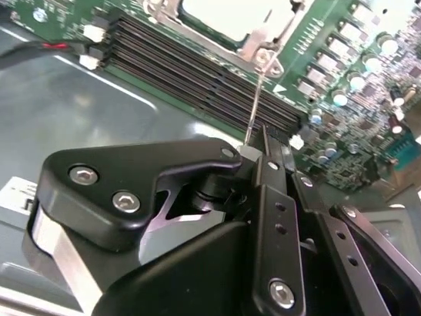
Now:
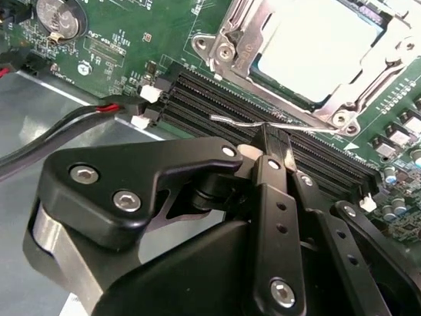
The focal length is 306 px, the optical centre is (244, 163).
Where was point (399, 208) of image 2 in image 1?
[329, 150]
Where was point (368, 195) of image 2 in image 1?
[296, 134]
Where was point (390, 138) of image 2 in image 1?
[308, 76]
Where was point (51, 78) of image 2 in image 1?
[10, 25]
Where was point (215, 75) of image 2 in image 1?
[151, 19]
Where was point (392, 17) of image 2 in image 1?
out of view
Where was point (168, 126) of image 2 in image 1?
[118, 71]
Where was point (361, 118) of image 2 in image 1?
[281, 58]
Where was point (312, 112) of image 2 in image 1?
[236, 53]
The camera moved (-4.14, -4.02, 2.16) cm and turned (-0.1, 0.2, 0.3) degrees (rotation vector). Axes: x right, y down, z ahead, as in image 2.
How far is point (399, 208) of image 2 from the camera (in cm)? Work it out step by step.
In image 1: (329, 150)
Lens distortion: small
With the camera's turn undone = (329, 150) rotated by (0.1, -0.2, -0.3) degrees = (328, 149)
Parallax in x = 328 − 399 = -71 px
Pixels from centre = 328 − 244 = 84 px
Depth = (focal length × move right − pixels from centre × move ahead) / parallax = (306 × (-4.14) − 84 × 2.16) / (-71) = (-1266.84 − 181.44) / (-71) = -1448.28 / (-71) = 20.4 cm
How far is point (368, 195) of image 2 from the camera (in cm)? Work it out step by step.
In image 1: (296, 134)
Lens distortion: small
With the camera's turn undone = (296, 134) rotated by (0.1, -0.2, -0.3) degrees = (295, 133)
Parallax in x = 295 − 368 = -73 px
Pixels from centre = 295 − 244 = 51 px
Depth = (focal length × move right − pixels from centre × move ahead) / parallax = (306 × (-4.14) − 51 × 2.16) / (-73) = (-1266.84 − 110.16) / (-73) = -1377 / (-73) = 18.9 cm
